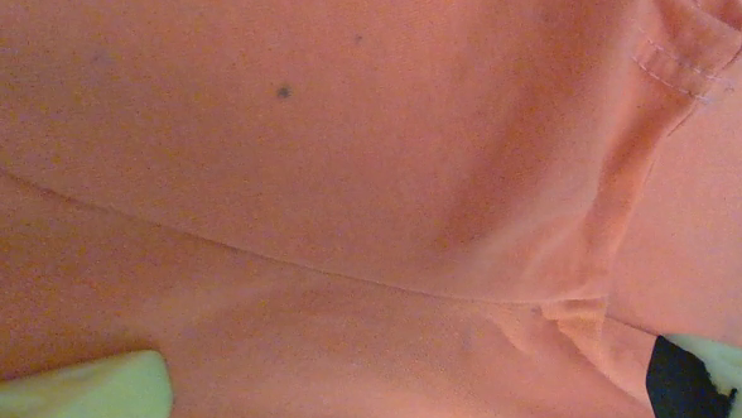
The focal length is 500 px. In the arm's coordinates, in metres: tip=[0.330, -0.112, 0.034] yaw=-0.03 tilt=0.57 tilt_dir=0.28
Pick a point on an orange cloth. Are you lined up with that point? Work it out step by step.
Orange cloth: at (335, 129)
Going straight down, the gripper lands at: (349, 305)
Offset right in the picture ≈ -0.001 m
Offset up in the picture ≈ 0.041 m
Picture right, in the arm's axes = (cos(yaw), sin(yaw)) = (cos(-0.03), sin(-0.03)) = (1.000, -0.030)
Picture up, in the arm's axes = (-sin(yaw), cos(yaw)) = (0.030, 1.000)
Move = offset right × picture right + offset up × picture up = -0.001 × (1.000, -0.030) + 0.041 × (0.030, 1.000) = (0.000, 0.041) m
Goal = tip + move = (0.330, -0.112) + (0.000, 0.041) = (0.330, -0.071) m
Distance to move = √(0.000² + 0.041²) = 0.041 m
Lined up (within 0.02 m)? 0.041 ≥ 0.02, so no
